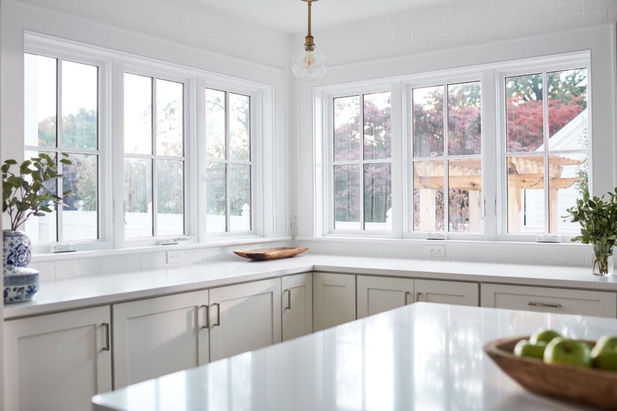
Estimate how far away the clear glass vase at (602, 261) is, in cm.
309.2
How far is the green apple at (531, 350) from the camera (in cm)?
107.5
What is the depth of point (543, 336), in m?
1.124
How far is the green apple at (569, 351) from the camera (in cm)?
100.2
